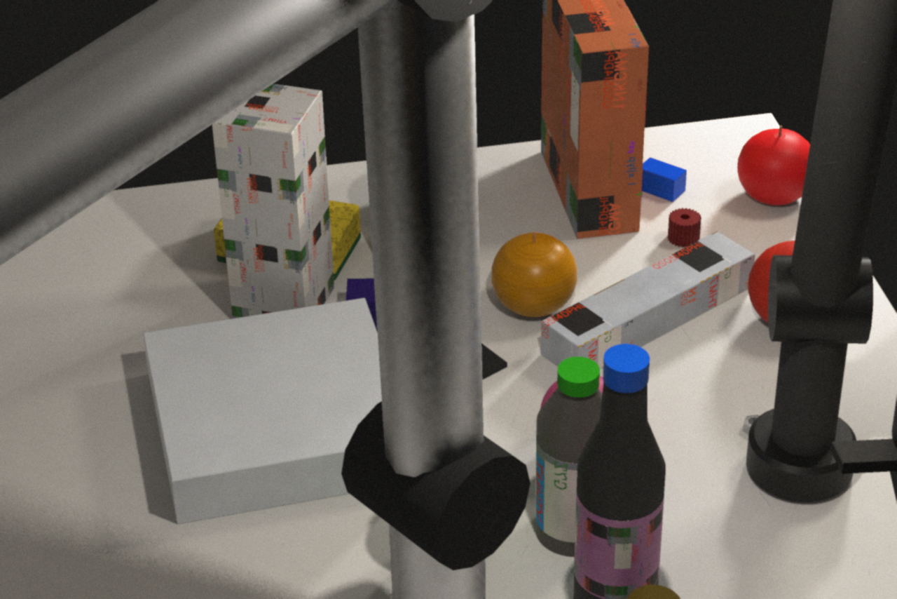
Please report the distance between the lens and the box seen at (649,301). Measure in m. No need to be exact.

The camera is 1.6 m from the box seen at (649,301).

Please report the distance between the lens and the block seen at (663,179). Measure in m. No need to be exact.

The camera is 1.8 m from the block seen at (663,179).

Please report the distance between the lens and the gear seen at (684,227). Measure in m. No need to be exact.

The camera is 1.8 m from the gear seen at (684,227).

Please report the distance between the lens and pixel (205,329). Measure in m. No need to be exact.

The camera is 1.6 m from pixel (205,329).

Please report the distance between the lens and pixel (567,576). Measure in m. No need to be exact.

The camera is 1.4 m from pixel (567,576).

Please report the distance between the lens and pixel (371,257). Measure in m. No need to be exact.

The camera is 1.8 m from pixel (371,257).

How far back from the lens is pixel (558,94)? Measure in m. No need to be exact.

It's about 1.8 m away.

